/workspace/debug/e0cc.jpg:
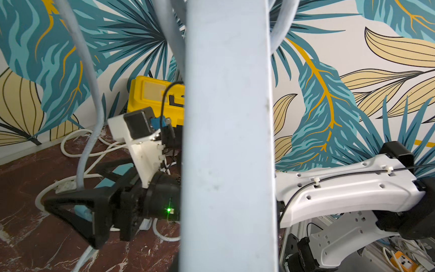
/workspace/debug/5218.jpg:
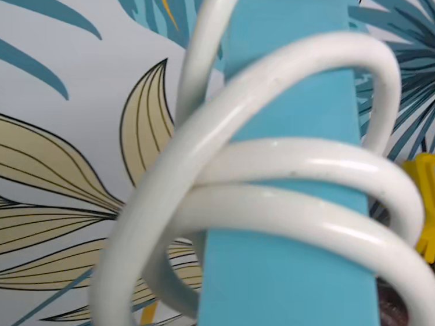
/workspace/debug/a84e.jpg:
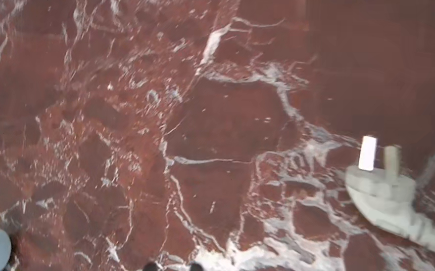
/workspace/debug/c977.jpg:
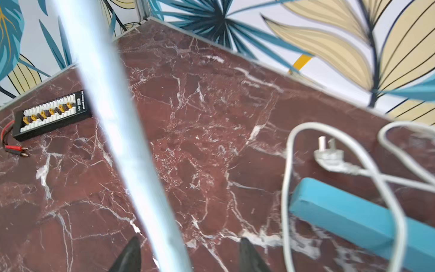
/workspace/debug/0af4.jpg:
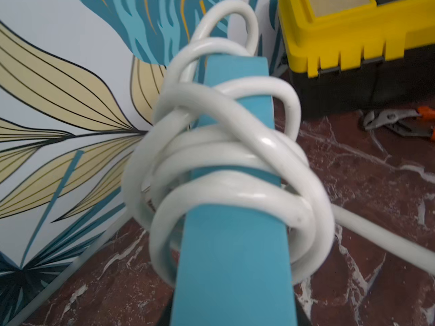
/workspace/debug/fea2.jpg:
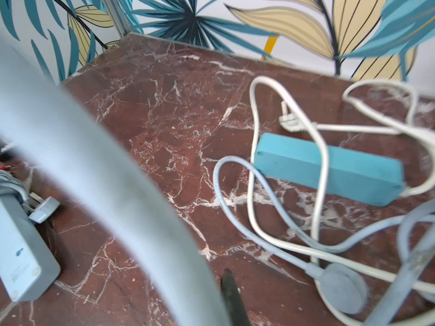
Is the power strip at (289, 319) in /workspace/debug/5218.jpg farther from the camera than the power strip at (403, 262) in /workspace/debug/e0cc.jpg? No
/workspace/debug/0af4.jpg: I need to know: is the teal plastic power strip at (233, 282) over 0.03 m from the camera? Yes
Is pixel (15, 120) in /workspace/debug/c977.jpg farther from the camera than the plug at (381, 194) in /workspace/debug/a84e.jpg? Yes
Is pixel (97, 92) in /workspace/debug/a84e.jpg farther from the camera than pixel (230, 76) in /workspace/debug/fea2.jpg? No
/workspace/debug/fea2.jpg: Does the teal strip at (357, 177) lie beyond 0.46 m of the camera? No
